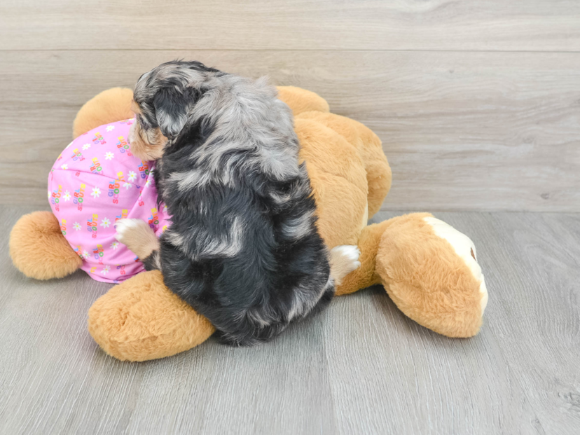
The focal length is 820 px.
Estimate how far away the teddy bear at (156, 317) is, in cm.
68.5
